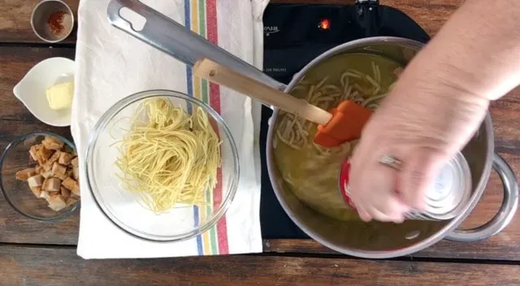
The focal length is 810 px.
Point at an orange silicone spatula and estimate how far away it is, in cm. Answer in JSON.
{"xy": [327, 122], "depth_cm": 89.2}
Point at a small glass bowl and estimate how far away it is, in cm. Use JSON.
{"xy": [128, 201], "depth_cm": 100.9}
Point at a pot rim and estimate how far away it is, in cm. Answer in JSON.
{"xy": [376, 253], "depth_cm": 90.8}
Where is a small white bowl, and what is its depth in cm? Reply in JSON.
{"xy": [40, 86], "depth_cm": 104.4}
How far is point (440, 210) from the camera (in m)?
0.84
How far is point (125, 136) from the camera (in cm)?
100.4
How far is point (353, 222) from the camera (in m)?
0.96
